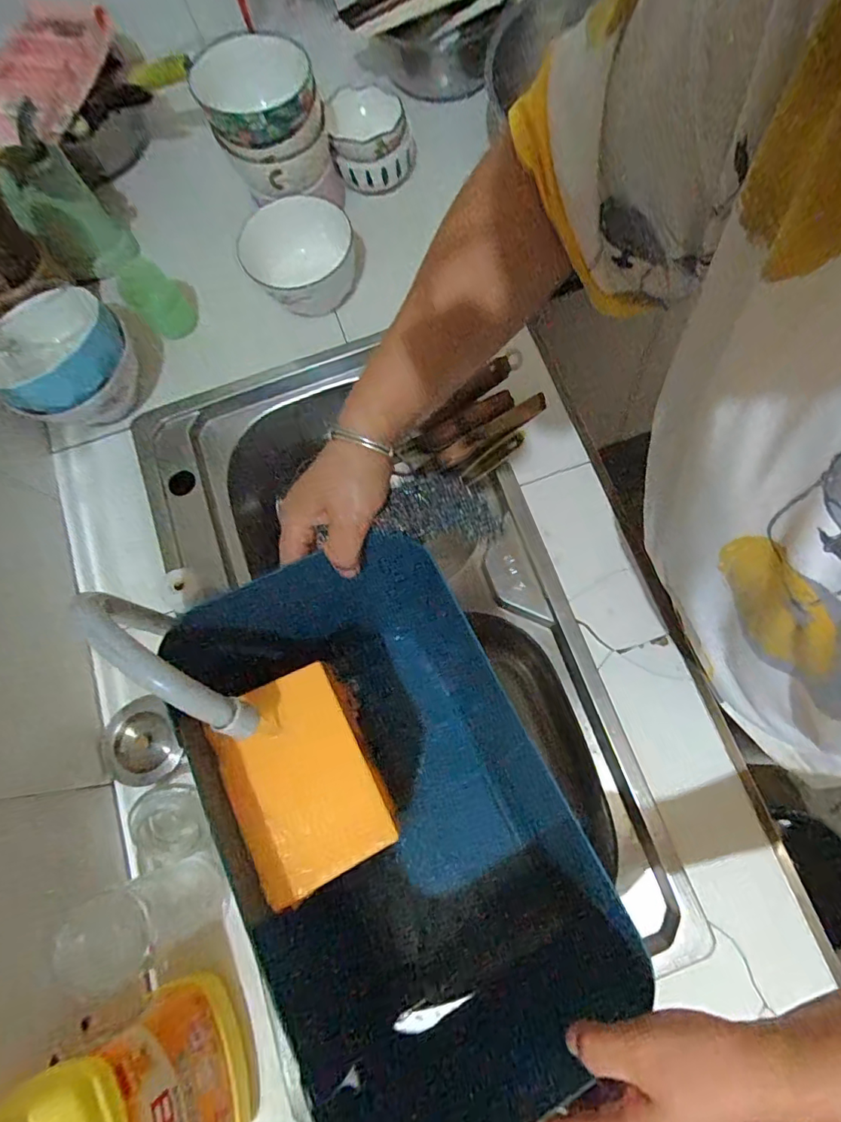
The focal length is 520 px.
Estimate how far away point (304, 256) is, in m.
0.58
